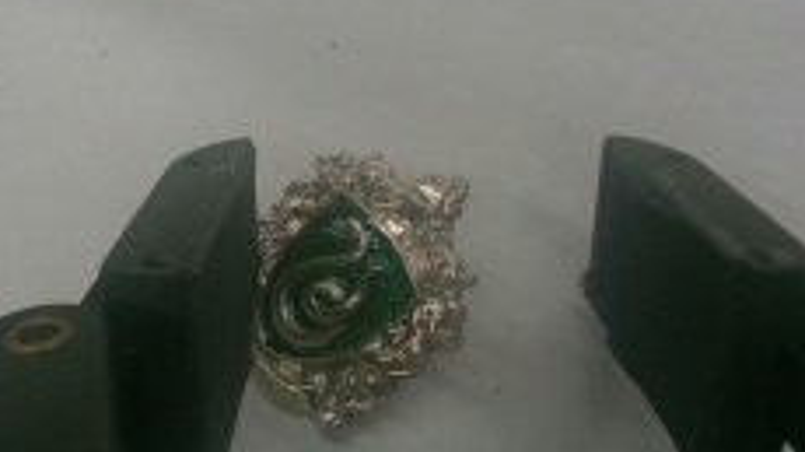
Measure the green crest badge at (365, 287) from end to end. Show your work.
Actual size ≈ 3.4 cm
Endpoints: (361, 413), (370, 160)
Size in pixels = √((370 - 361)² + (413 - 160)²) = 253 px
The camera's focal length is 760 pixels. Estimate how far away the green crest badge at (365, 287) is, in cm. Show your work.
Depth = focal length · actual size / size in pixels = 760 · 3.4 / 253 = 10.2 cm
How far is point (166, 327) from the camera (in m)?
0.069
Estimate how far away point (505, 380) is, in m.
0.106
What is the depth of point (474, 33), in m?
0.133
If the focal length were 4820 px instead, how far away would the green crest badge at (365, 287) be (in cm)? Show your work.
Depth = focal length · actual size / size in pixels = 4820 · 3.4 / 253 = 64.8 cm
